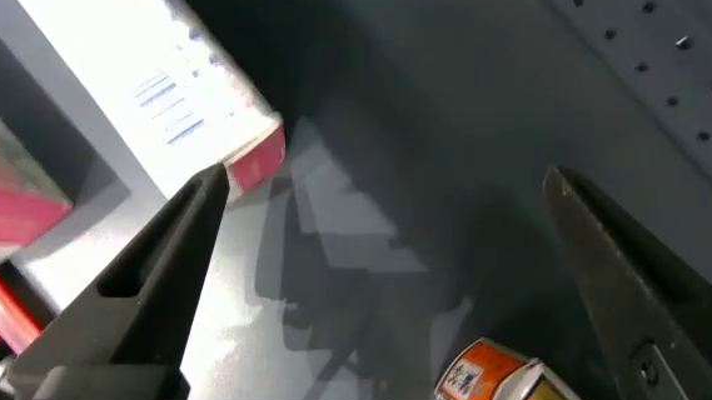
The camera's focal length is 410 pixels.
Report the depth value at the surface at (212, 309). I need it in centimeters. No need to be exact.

18 centimetres

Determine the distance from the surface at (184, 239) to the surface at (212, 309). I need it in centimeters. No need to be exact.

9 centimetres

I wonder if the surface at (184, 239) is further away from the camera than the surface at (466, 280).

no

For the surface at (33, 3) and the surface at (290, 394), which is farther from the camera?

the surface at (290, 394)

